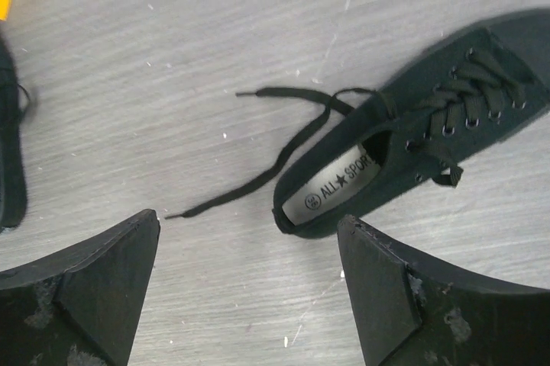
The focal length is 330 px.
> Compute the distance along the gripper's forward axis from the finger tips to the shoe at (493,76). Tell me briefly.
Something like 4.5 inches.
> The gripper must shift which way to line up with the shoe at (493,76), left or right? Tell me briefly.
Pretty sure it's right.
